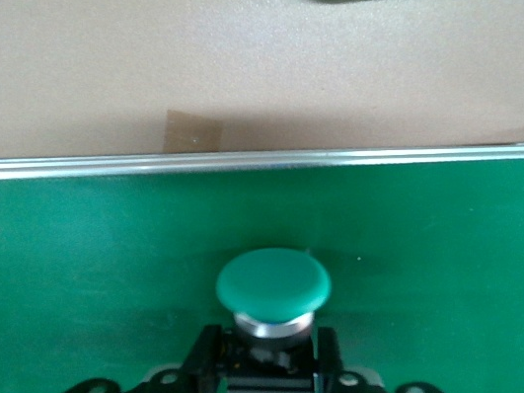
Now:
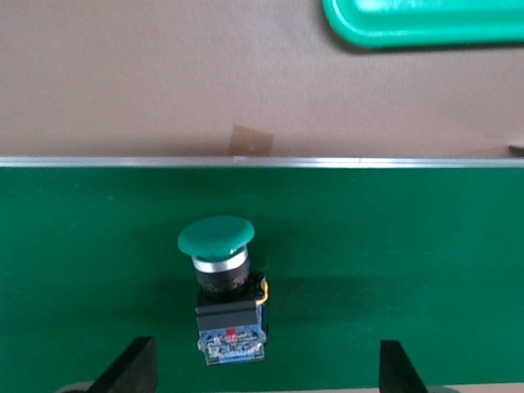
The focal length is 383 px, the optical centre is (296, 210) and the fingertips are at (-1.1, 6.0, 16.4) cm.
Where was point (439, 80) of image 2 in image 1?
[448, 33]
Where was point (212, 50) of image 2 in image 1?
[128, 9]
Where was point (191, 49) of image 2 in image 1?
[100, 9]
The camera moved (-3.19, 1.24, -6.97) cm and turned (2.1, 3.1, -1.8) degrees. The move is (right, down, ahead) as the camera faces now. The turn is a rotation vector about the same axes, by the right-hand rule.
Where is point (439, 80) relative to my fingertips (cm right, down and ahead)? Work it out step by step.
Match in image 1: (448, 33)
Lens distortion: small
Corrected for the turn = (448, 33) rotated by (-2.1, -3.1, 1.8) degrees = (427, 57)
Disparity in y = 57 - 80 = -23 px
Pixels from centre = 57 - 210 = -153 px
Depth = (focal length * move down - pixels from centre * move ahead) / disparity = (383 * 1.24 - (-153) * (-6.97)) / (-23) = (474.92 - 1066.41) / (-23) = -591.49 / (-23) = 25.7 cm
Right of the camera = (x - centre x) * depth / focal length = (439 - 296) * 25.7 / 383 = 9.6 cm
Down from the camera = (y - centre y) * depth / focal length = (80 - 210) * 25.7 / 383 = -8.7 cm
From the fingertips = (right, down, depth) - fingertips = (9.6, -8.7, 25.7) - (-1.1, 6.0, 16.4) = (10.7, -14.7, 9.3) cm
Between the fingers? no
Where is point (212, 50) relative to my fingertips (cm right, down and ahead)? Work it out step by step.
Match in image 1: (128, 9)
Lens distortion: small
Corrected for the turn = (128, 9) rotated by (-2.1, -3.1, 1.8) degrees = (112, 16)
Disparity in x = 112 - 212 = -100 px
Pixels from centre = 112 - 296 = -184 px
Depth = (focal length * move right - pixels from centre * move ahead) / disparity = (383 * (-3.19) - (-184) * (-6.97)) / (-100) = (-1221.77 - 1282.48) / (-100) = -2504.25 / (-100) = 25.0 cm
Right of the camera = (x - centre x) * depth / focal length = (212 - 296) * 25.0 / 383 = -5.5 cm
Down from the camera = (y - centre y) * depth / focal length = (50 - 210) * 25.0 / 383 = -10.4 cm
From the fingertips = (right, down, depth) - fingertips = (-5.5, -10.4, 25.0) - (-1.1, 6.0, 16.4) = (-4.4, -16.4, 8.6) cm
Between the fingers? no
